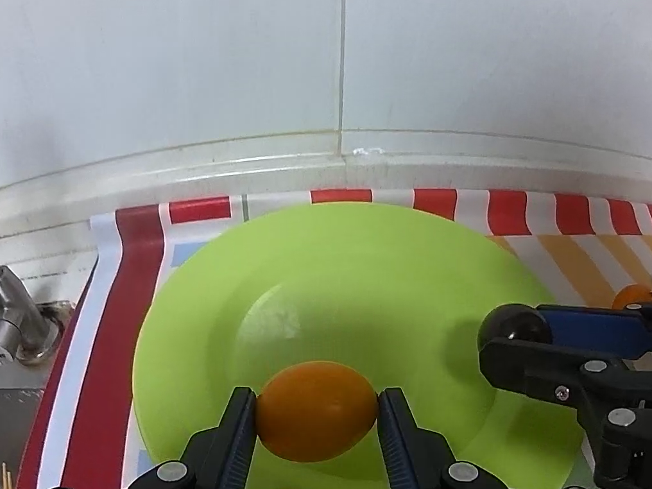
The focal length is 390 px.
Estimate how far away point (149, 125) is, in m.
0.22
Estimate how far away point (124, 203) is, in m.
0.24
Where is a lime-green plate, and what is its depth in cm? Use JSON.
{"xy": [386, 260], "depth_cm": 23.2}
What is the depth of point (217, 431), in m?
0.09
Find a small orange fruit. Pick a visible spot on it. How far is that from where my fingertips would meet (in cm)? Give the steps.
Where the fingertips would meet: at (316, 400), depth ≈ 13.1 cm
Small orange fruit: at (316, 410), depth ≈ 10.7 cm
Ahead = object depth - fingertip depth = 10.7 - 13.1 = -2.4 cm
Right of the fingertips ≈ 0.0 cm
Down from the fingertips ≈ -0.3 cm
Distance = √(ahead² + right² + down²) = √((-2.4)² + 0.0² + (-0.3)²) = 2.4 cm
